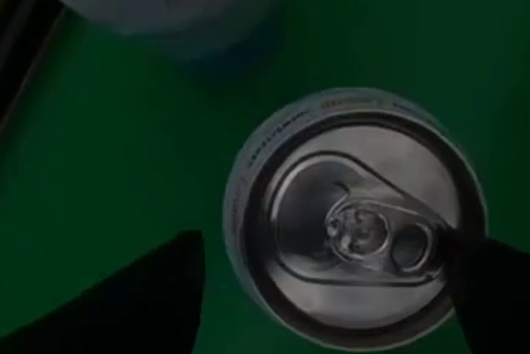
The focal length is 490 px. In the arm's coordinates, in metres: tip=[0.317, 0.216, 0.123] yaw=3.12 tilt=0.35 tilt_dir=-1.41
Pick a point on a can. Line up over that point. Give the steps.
Can: pixel (351, 181)
Going straight down, the gripper lands at: (321, 254)
Gap right in the image: about 0.007 m
Gap up in the image: about 0.016 m
Image right, in the arm's axes = (cos(yaw), sin(yaw)) = (cos(3.12), sin(3.12)) = (-1.000, 0.022)
Image up, in the arm's axes = (-sin(yaw), cos(yaw)) = (-0.022, -1.000)
Move = gap right * image right + gap up * image up = 0.007 * (-1.000, 0.022) + 0.016 * (-0.022, -1.000) = (-0.007, -0.016) m
New position = tip + move = (0.317, 0.216) + (-0.007, -0.016) = (0.310, 0.200) m
Length of the move = sqrt((-0.007)^2 + (-0.016)^2) = 0.017 m
Already lined up (within 0.02 m)? 0.017 < 0.02, so yes
